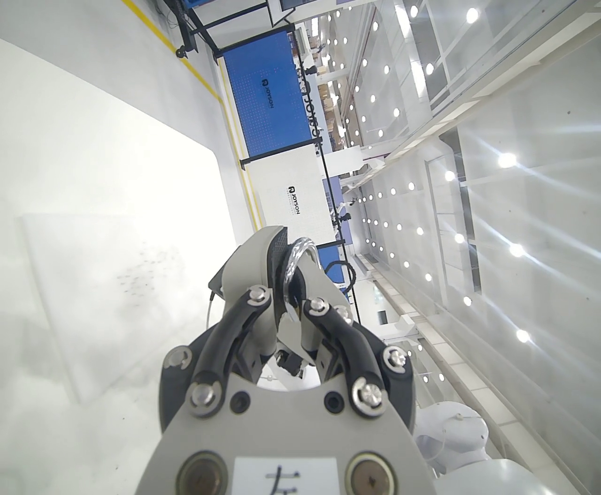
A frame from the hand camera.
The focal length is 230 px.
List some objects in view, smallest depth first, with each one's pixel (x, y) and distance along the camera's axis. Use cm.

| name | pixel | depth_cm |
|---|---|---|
| blue partition panel | [264, 79] | 292.8 |
| white partition panel | [288, 187] | 313.9 |
| ceiling light | [505, 160] | 333.6 |
| ceiling light | [517, 250] | 347.3 |
| ceiling light | [523, 336] | 354.0 |

